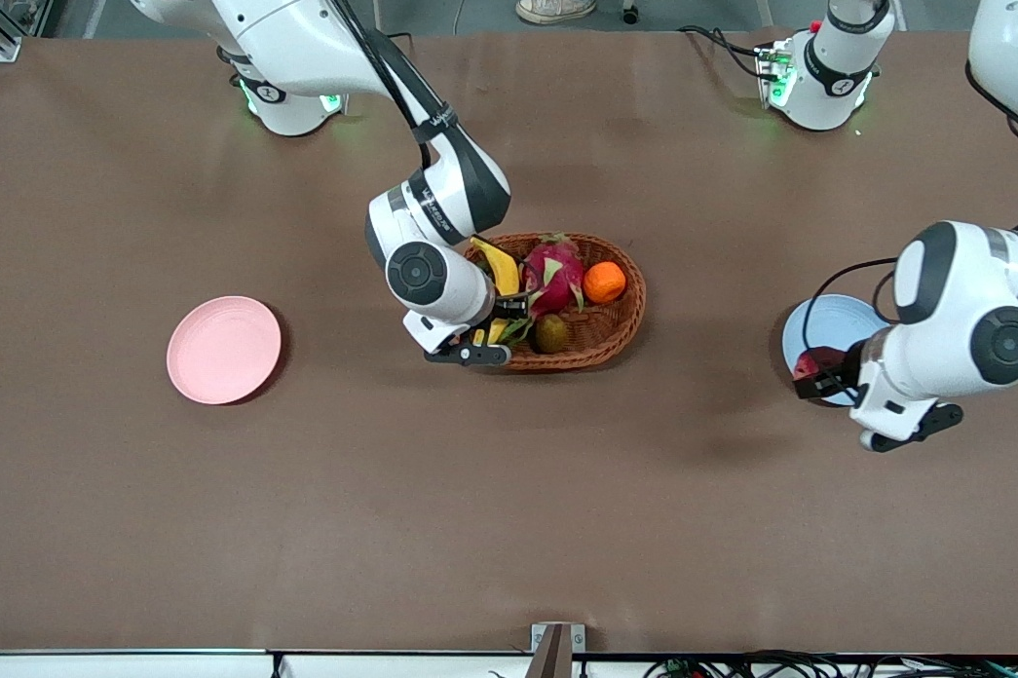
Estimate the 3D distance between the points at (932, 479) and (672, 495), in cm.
42.2
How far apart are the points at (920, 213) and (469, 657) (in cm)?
111.1
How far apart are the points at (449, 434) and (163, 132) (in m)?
0.872
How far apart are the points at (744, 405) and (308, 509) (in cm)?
73.8
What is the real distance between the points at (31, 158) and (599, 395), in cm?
121.9
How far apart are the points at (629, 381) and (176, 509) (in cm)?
76.8
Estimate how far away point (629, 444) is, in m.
1.065
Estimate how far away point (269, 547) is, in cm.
101.4
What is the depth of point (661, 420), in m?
1.080
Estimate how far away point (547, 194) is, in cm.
123.3
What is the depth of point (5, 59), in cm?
136.8
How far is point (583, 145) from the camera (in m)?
1.264
